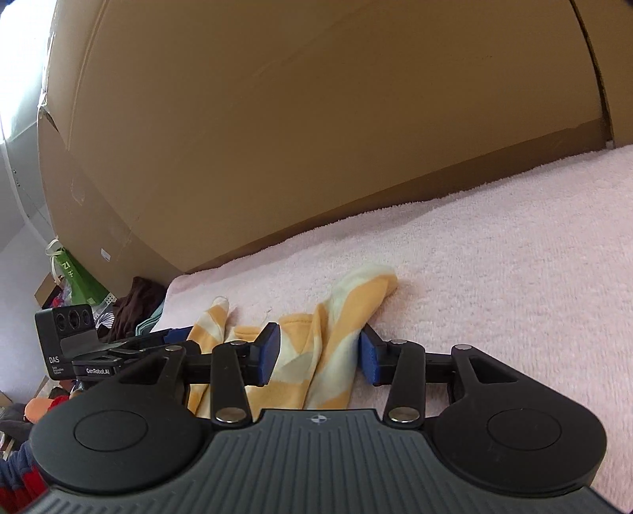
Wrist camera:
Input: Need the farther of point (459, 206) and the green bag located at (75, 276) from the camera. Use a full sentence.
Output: Of point (459, 206) and the green bag located at (75, 276), the more distant from the viewpoint is the green bag located at (75, 276).
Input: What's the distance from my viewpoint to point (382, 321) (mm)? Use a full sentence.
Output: Relative to the camera, point (382, 321) sits at a depth of 161 millimeters.
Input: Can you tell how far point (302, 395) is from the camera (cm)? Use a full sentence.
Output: From the viewpoint of this photo, point (302, 395) is 13.1 centimeters away.
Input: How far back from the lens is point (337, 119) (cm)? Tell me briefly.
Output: Along the camera's viewing axis, point (337, 119) is 23.2 centimeters out.
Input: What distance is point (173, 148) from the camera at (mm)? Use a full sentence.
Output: Relative to the camera, point (173, 148) sits at a depth of 313 millimeters.
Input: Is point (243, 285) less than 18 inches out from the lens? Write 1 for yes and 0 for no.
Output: 1
